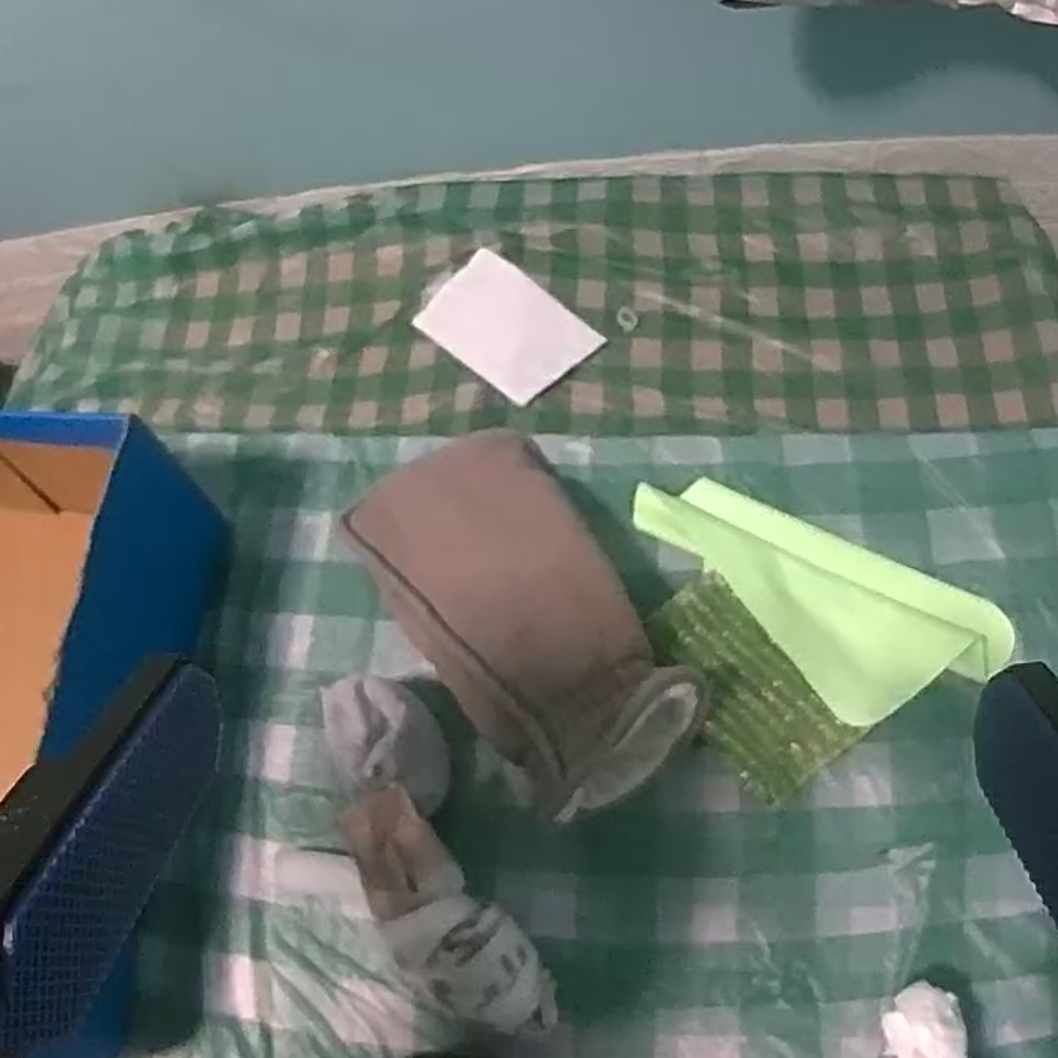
width across the white paper sheet at pixel (499,321)	11.3 centimetres
the grey-brown cloth at pixel (475,546) width across	9.0 centimetres
further back: the lime green cloth at pixel (868,627) or the white paper sheet at pixel (499,321)	The white paper sheet
measured depth of the grey-brown cloth at pixel (475,546)	41.2 centimetres
